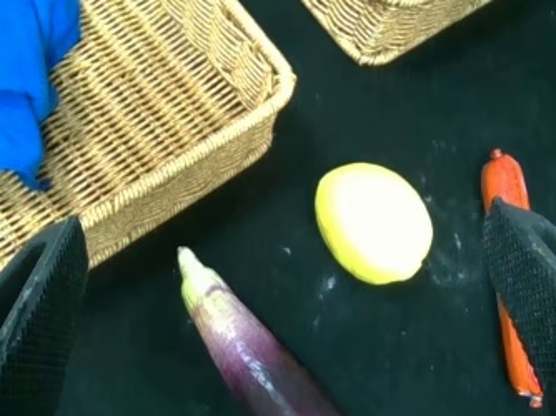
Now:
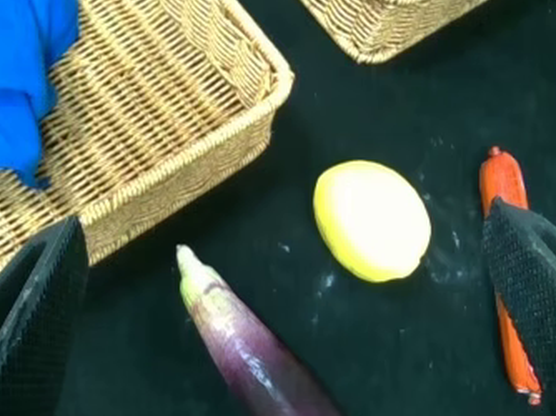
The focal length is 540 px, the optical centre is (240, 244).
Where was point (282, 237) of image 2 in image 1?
[283, 239]
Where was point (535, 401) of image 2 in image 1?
[536, 404]
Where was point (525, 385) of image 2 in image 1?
[526, 387]
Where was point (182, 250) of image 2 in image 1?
[183, 252]
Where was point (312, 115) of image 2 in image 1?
[314, 117]
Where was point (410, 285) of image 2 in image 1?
[411, 287]
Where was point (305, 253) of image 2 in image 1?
[306, 255]
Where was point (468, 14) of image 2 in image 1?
[470, 16]
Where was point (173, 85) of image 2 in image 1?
[175, 87]
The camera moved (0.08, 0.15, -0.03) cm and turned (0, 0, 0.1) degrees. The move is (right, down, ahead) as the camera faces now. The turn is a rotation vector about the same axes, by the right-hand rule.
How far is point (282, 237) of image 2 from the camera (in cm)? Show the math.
Match in image 1: (283, 239)
Lens distortion: small
Corrected for the turn = (283, 239) rotated by (0, 0, -0.1) degrees = (283, 239)
Disparity in y = 239 − 237 = 2 px, too small to triangulate
Depth ≈ 36.4 cm
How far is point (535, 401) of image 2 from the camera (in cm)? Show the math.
Match in image 1: (536, 404)
Lens distortion: small
Corrected for the turn = (536, 404) rotated by (0, 0, -0.1) degrees = (536, 403)
Disparity in y = 403 − 401 = 2 px, too small to triangulate
Depth ≈ 34.8 cm
